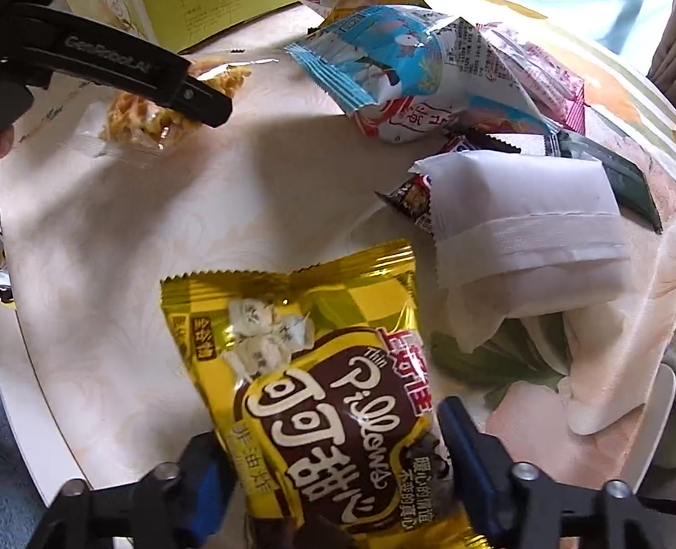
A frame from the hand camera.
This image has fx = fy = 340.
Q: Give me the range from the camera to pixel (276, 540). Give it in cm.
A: 7
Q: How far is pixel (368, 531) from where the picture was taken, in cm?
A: 7
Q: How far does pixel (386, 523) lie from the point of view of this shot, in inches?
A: 3
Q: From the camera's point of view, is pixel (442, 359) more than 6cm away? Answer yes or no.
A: Yes
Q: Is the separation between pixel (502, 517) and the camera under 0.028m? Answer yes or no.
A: No
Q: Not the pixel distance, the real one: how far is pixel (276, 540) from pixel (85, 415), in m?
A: 0.11
